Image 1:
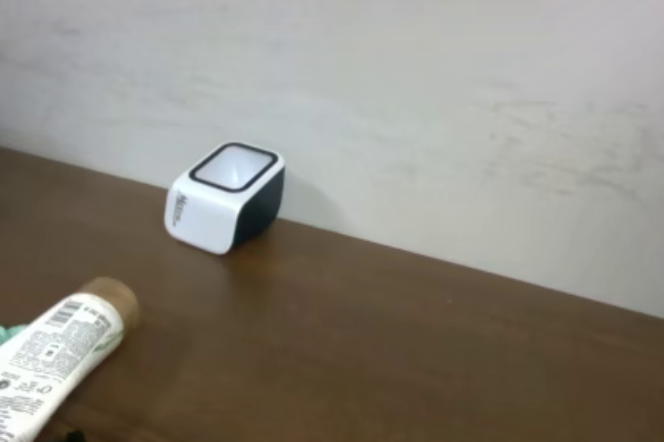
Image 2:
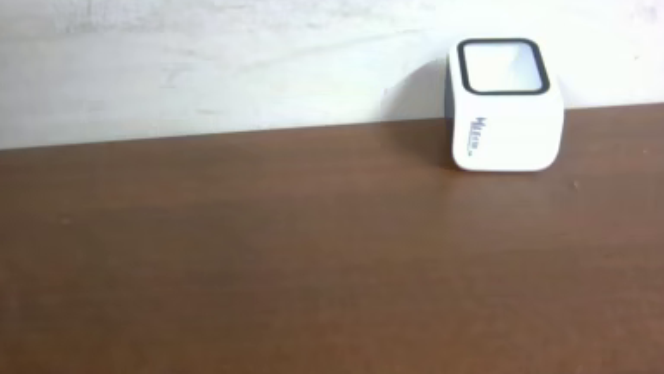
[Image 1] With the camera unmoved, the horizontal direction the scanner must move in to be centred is right.
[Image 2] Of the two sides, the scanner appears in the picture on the right.
